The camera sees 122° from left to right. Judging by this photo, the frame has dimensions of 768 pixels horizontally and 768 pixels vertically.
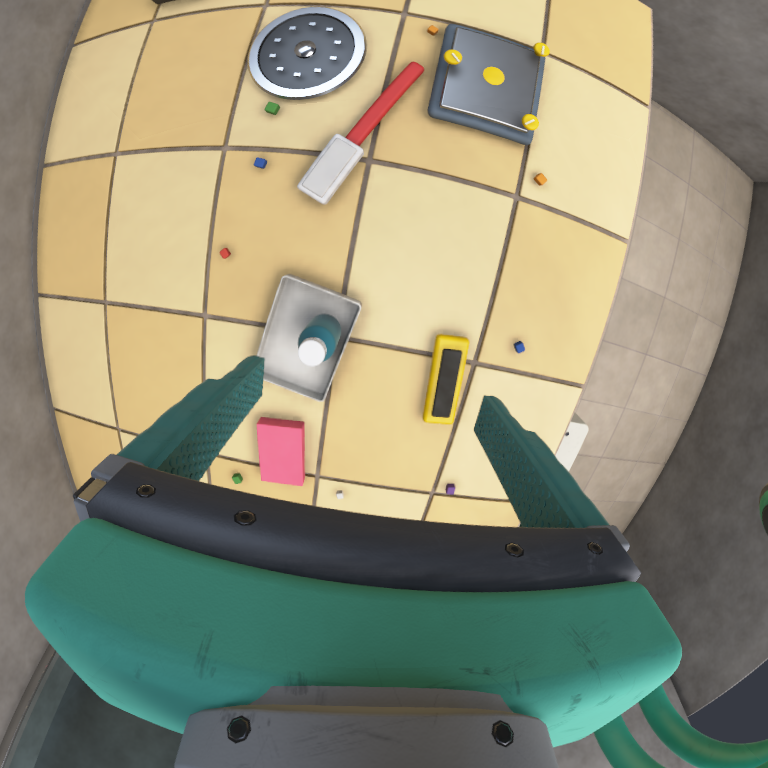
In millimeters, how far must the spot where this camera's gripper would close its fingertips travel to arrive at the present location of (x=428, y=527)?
136

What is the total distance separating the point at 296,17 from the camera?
37.7 cm

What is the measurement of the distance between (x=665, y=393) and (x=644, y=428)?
22.7 cm

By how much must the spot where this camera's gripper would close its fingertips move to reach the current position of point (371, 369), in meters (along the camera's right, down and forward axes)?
(-0.016, -0.032, 0.438)

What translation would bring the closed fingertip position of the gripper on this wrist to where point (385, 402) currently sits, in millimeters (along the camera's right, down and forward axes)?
(9, 28, 464)

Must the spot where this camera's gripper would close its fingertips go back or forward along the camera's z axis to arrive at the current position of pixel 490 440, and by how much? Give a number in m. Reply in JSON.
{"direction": "back", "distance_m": 0.022}

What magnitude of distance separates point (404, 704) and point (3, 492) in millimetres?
1034

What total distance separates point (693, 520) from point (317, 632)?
7.591 feet

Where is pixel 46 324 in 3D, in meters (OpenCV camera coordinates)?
(-0.805, -0.142, 0.589)

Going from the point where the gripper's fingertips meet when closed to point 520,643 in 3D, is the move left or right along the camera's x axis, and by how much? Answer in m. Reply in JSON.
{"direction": "right", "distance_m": 0.030}

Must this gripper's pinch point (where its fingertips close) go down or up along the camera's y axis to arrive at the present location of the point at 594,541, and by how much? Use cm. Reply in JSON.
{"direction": "down", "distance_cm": 3.4}

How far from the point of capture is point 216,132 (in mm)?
469

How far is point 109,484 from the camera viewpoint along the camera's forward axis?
0.205ft

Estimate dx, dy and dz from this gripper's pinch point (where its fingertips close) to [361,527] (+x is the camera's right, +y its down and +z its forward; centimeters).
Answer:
(0.2, 2.4, -13.6)

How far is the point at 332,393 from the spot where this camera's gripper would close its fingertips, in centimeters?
46.4

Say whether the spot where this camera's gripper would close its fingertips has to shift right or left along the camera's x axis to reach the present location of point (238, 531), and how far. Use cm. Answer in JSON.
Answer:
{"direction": "left", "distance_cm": 2.2}

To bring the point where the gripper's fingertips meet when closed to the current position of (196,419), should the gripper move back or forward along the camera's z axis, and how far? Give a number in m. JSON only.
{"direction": "back", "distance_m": 0.089}

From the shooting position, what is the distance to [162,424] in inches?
4.32

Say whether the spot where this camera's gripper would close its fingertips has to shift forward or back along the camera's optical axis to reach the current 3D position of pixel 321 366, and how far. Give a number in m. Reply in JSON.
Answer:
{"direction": "forward", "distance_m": 0.430}

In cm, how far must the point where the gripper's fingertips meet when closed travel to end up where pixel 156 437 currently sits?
12.7
